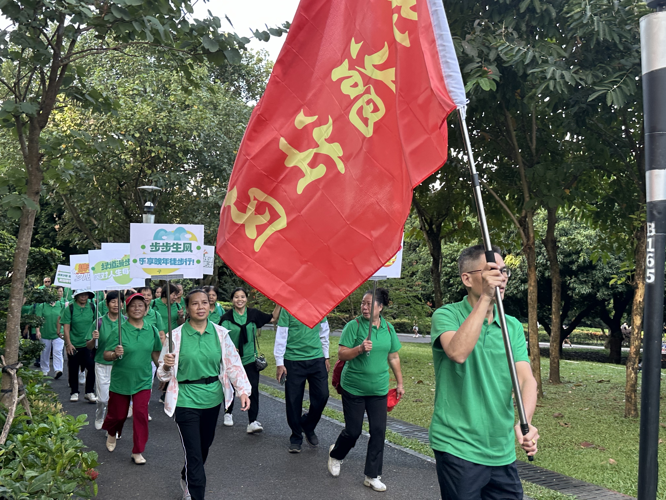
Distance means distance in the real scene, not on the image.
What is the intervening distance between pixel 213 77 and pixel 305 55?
2386 cm

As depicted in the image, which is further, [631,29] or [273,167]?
[631,29]

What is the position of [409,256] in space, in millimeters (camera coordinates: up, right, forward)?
(-308, 3535, 30375)

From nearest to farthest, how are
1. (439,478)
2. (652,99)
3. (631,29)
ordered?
1. (652,99)
2. (439,478)
3. (631,29)

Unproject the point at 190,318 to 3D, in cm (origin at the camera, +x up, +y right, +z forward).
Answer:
(-61, -126, 587)

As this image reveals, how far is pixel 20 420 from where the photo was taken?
5.37 m

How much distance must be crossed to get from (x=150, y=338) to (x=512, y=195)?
7.24 meters

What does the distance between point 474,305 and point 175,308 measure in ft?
31.3

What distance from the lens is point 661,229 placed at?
9.16 feet

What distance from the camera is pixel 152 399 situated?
39.8 ft

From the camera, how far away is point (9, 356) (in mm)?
5520

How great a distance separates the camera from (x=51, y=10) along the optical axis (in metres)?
5.61

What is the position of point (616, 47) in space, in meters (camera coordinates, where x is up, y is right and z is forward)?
(2.74, 3.85, 8.94)

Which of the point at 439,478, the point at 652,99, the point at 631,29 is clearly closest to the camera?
the point at 652,99

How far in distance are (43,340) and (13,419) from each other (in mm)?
9871

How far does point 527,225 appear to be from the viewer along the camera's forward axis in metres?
11.7

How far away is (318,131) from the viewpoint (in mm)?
3455

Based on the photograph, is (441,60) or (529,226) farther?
(529,226)

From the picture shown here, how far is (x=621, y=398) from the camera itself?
38.9ft

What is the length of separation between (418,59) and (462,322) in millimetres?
1378

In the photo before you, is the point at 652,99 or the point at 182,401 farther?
the point at 182,401

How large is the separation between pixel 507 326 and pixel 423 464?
4234 mm

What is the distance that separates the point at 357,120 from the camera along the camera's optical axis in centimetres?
341
